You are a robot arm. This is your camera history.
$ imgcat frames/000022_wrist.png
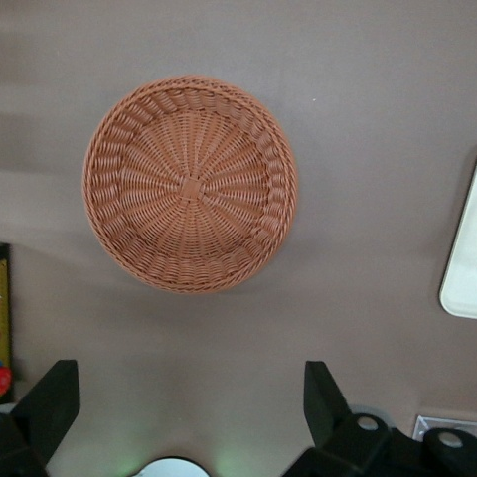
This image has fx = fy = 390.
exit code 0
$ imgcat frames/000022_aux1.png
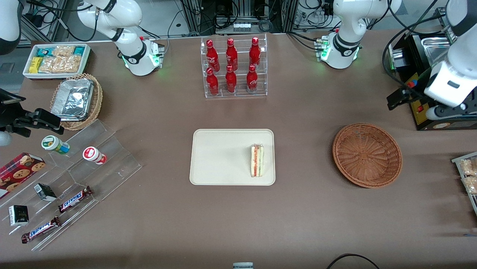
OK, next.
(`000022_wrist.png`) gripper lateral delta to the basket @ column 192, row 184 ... Left 31 millimetres
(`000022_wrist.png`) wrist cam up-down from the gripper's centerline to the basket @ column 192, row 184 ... Up 71 millimetres
